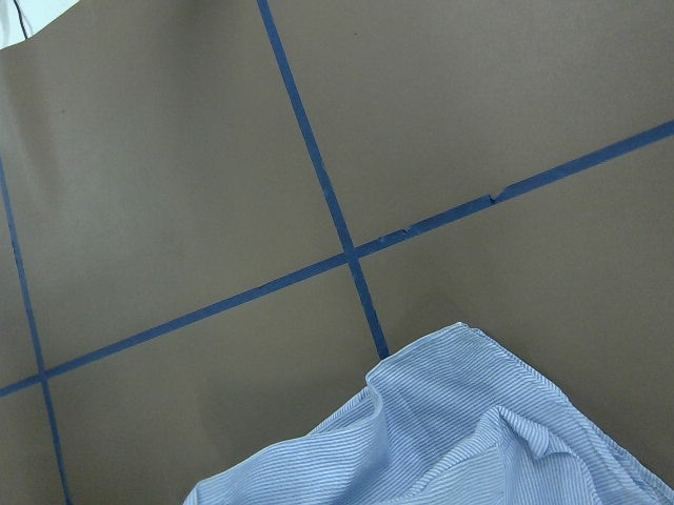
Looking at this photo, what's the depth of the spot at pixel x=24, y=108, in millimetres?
Depth: 593 millimetres.

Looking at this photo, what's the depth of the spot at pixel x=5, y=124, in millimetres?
Depth: 603 millimetres.

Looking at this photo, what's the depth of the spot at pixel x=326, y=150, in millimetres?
Depth: 441 millimetres.

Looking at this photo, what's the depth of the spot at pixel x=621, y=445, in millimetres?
Depth: 345 millimetres.

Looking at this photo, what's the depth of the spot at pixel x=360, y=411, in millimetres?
Depth: 402 millimetres.

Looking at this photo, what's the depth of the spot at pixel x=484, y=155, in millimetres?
Depth: 391 millimetres.

